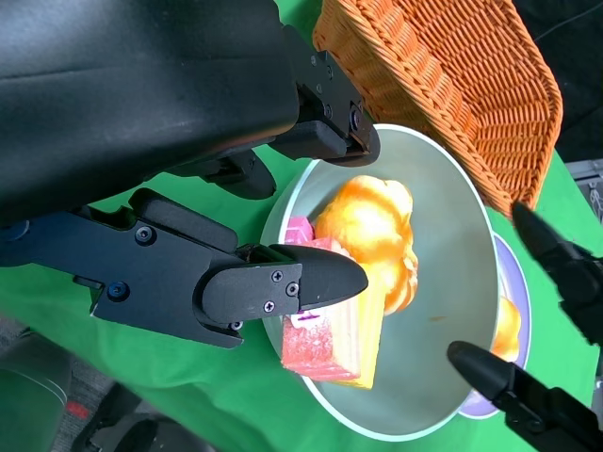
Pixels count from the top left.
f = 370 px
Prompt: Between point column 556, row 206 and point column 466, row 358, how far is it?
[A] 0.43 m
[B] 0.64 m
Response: [A] 0.43 m

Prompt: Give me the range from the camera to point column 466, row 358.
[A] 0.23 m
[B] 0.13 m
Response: [A] 0.23 m

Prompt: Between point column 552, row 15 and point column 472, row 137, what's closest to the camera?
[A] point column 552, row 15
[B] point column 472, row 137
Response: [B] point column 472, row 137

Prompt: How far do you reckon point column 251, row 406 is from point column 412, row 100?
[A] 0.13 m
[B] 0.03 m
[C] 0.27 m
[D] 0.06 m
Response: [C] 0.27 m

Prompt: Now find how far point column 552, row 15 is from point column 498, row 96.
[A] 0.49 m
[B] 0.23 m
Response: [A] 0.49 m

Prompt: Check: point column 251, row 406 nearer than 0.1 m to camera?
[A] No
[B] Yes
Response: [A] No

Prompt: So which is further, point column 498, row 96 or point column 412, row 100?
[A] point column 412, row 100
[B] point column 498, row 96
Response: [B] point column 498, row 96

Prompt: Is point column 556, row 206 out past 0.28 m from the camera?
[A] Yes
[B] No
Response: [A] Yes

